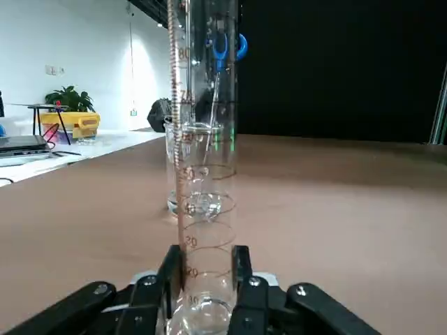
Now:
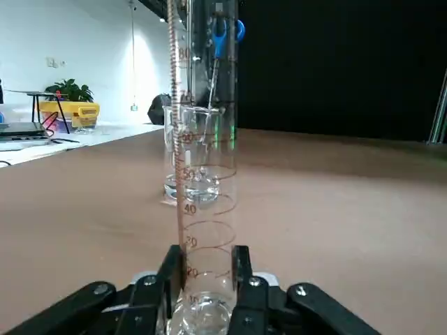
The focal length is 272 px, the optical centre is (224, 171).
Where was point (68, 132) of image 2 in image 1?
[69, 143]
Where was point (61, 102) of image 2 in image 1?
[61, 114]
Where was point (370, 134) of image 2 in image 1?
[370, 137]
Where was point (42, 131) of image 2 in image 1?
[44, 145]
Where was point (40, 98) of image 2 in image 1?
[40, 110]
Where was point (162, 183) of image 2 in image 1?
[165, 199]
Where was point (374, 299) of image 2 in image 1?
[381, 325]
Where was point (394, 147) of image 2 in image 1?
[395, 151]
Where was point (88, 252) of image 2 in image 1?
[93, 279]
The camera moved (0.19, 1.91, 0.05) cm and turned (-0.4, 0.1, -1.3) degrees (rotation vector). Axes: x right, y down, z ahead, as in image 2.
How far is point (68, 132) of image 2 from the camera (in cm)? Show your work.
Same point in image 1: (69, 143)
Lens distortion: small
Corrected for the turn = (69, 143) rotated by (0.4, -0.1, 1.3) degrees = (69, 138)
Disparity in y = 138 - 132 = 6 px, too small to triangulate
Depth: about 90.7 cm
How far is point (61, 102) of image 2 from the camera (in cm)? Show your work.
Same point in image 1: (61, 114)
Lens distortion: small
Corrected for the turn = (61, 114) rotated by (0.4, -0.1, 1.3) degrees = (61, 108)
Disparity in y = 108 - 102 = 6 px, too small to triangulate
Depth: about 89.5 cm
